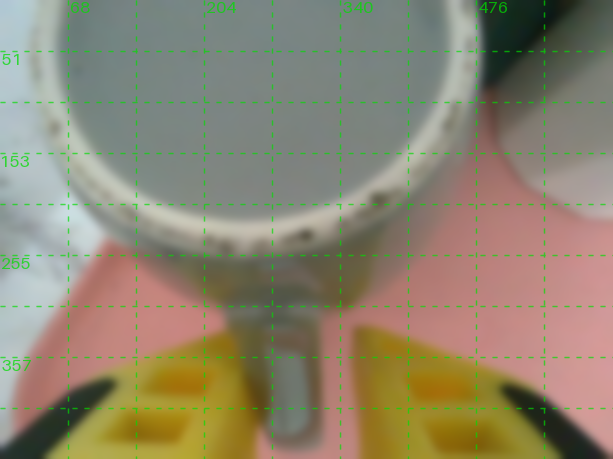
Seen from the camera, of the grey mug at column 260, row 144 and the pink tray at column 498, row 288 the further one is the pink tray.
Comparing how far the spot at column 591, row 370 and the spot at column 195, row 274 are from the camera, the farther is the spot at column 591, row 370.
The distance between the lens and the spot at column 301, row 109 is 0.04 m.
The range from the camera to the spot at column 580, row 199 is 0.13 m.
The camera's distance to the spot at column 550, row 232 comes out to 0.14 m.
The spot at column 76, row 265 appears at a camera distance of 0.15 m.
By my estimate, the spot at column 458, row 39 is 0.04 m from the camera.
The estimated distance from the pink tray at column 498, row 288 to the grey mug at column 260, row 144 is 0.13 m.
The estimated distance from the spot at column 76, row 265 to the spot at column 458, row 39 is 0.15 m.
